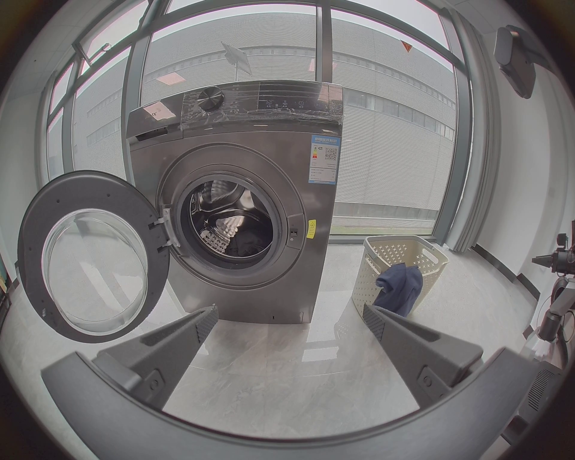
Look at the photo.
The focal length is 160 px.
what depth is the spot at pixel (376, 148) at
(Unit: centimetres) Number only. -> 101.3
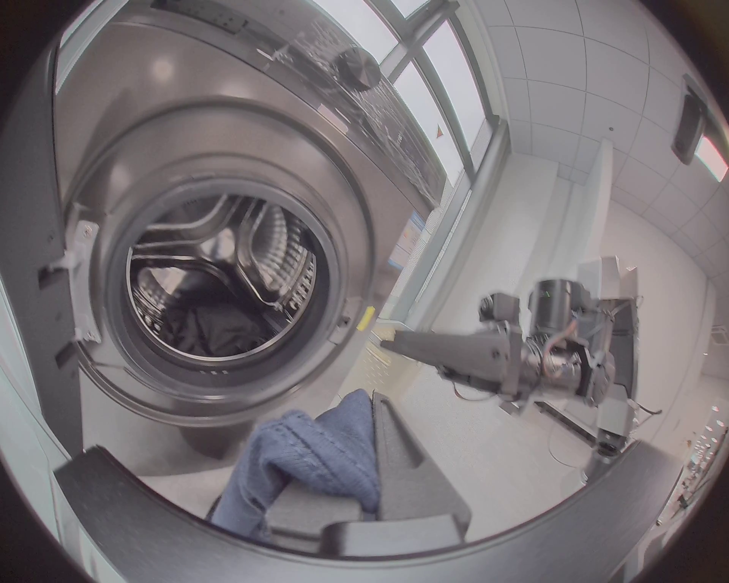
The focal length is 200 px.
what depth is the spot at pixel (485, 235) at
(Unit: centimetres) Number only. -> 214.6
